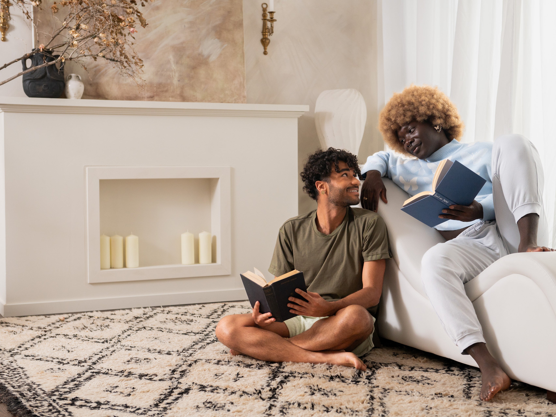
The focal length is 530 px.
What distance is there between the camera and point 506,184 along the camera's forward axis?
69.6 inches

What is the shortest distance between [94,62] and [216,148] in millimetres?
885

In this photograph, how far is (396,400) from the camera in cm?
149

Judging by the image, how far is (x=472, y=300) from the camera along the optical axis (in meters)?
1.69

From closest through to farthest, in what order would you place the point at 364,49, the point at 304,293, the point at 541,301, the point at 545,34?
1. the point at 541,301
2. the point at 304,293
3. the point at 545,34
4. the point at 364,49

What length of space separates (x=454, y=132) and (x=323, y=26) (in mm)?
1788

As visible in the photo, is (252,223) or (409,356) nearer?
(409,356)

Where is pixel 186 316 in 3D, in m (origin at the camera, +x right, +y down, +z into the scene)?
(-0.46, 0.54, 2.68)

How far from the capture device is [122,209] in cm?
317

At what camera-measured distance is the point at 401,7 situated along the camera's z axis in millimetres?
3432

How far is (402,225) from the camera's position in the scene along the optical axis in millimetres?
2045

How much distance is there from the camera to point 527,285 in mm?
1486

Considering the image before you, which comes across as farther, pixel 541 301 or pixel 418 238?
pixel 418 238

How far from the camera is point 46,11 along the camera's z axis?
3.03m

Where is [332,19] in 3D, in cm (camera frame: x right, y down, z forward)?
(38, -131, 369)

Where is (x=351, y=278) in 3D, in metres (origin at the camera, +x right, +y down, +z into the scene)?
(0.27, 0.26, 1.98)

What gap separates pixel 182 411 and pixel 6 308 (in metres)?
1.74

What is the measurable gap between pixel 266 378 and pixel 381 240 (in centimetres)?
67

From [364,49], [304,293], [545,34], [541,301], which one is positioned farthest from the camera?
[364,49]

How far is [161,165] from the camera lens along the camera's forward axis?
2.99 m

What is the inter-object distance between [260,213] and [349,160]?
1160mm

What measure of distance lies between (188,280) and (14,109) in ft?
4.19
